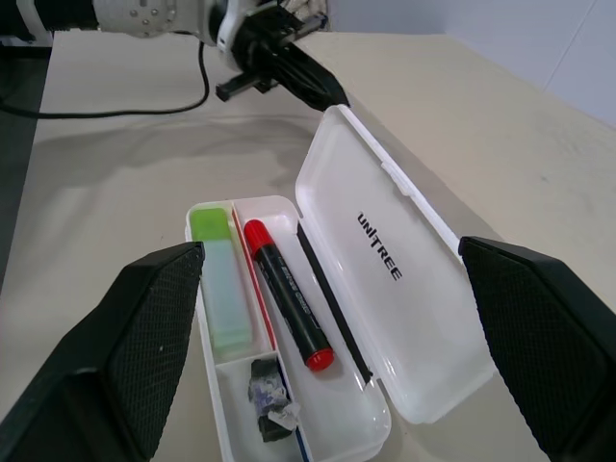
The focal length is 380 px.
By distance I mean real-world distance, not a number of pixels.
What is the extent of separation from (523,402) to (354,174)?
7.75 inches

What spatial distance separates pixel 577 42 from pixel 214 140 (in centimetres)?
62.2

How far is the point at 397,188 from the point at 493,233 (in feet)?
0.582

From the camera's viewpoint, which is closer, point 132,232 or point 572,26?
point 132,232

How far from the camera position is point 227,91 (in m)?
0.313

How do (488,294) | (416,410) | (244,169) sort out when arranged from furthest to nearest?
(244,169)
(416,410)
(488,294)

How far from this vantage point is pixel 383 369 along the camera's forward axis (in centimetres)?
22.1

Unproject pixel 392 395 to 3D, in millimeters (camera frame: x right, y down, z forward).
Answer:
(50, 93, 212)

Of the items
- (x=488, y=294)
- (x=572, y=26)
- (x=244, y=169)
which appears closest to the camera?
(x=488, y=294)

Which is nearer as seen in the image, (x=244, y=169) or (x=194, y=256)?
(x=194, y=256)

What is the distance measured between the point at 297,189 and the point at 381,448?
194 millimetres

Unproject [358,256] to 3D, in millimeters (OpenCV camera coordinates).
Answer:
(37, 18, 256)

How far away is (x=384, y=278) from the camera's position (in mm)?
232

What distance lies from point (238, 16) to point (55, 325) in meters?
0.257

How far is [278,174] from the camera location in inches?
14.56

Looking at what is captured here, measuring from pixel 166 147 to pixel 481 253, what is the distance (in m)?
0.351

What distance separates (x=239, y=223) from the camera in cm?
29.7

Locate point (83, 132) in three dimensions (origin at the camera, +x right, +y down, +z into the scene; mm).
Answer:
(-222, -99, 381)

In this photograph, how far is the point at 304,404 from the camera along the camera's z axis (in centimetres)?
21.3

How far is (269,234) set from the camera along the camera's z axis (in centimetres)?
29.0

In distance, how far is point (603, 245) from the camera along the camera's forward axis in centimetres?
35.5

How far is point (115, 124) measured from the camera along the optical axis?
399 mm

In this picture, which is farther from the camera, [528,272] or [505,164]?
[505,164]
